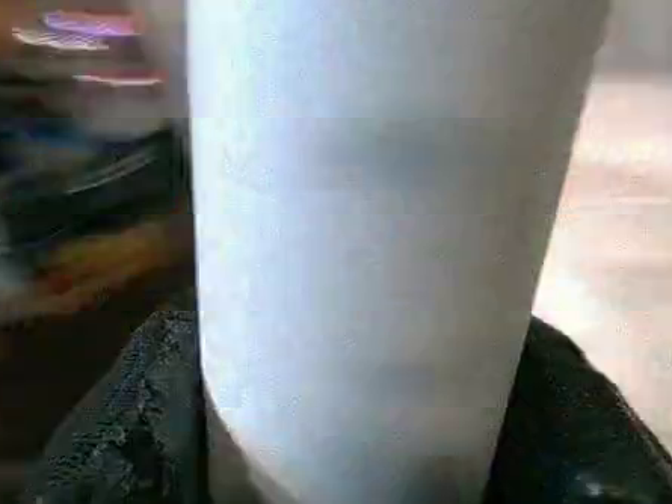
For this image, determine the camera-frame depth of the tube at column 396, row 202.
Approximately 57 millimeters.
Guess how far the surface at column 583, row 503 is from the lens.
About 66 millimeters from the camera.
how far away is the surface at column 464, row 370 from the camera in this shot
Looks like 68 millimeters.
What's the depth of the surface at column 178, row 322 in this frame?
Looks like 81 millimeters.
